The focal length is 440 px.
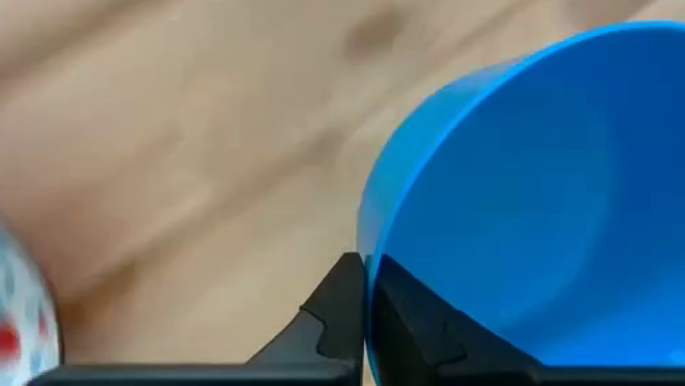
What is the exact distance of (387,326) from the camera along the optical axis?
0.08m

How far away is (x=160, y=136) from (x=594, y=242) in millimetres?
192

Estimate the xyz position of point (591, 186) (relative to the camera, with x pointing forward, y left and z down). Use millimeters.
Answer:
(150, -85, -2)

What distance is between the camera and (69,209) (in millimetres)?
200

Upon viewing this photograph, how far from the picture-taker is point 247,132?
221mm

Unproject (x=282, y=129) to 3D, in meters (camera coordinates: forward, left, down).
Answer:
(0.226, 0.031, -0.033)

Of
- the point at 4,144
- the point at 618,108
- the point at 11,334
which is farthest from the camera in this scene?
the point at 4,144

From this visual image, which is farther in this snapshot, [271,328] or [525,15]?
[525,15]

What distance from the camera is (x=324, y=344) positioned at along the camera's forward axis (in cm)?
6.2

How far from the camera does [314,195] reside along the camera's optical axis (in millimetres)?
232

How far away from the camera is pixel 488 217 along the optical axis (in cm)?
14.6

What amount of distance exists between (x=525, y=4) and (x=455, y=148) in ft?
0.58

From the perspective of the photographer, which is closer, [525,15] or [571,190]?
[571,190]

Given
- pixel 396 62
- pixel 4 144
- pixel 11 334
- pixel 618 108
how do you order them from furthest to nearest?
1. pixel 396 62
2. pixel 4 144
3. pixel 11 334
4. pixel 618 108

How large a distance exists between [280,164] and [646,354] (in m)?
0.17

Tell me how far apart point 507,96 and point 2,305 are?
0.19m

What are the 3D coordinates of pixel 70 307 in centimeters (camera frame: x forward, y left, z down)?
(20.3, 13.1, 5.5)

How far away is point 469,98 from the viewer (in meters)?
0.09

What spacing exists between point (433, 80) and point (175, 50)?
0.14 metres

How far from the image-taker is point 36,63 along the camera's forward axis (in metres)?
0.19

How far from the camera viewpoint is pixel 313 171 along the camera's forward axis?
231mm

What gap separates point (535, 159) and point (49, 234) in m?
0.21

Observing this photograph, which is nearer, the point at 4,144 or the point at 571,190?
the point at 571,190
